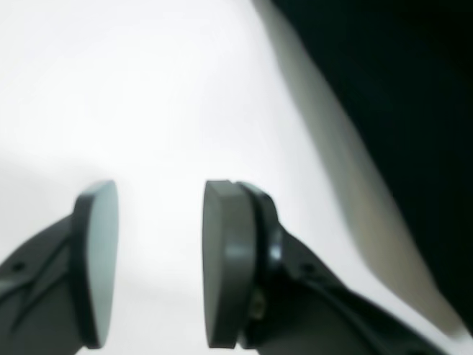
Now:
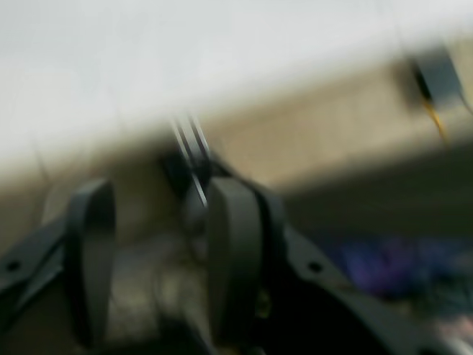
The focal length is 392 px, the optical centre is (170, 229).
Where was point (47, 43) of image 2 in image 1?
out of view
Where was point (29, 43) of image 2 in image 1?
out of view
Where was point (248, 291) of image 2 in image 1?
on the gripper
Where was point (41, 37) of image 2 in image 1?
out of view
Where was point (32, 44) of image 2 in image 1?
out of view
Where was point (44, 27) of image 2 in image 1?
out of view
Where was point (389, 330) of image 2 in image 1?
on the gripper
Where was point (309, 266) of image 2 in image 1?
on the gripper
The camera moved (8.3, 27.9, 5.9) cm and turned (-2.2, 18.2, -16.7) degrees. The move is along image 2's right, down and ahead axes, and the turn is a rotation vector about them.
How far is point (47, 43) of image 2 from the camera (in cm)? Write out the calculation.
In image 1: out of view, so can't triangulate
Depth ≈ 16.0 cm
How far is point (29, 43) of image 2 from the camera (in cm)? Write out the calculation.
In image 1: out of view, so can't triangulate
Depth ≈ 16.0 cm
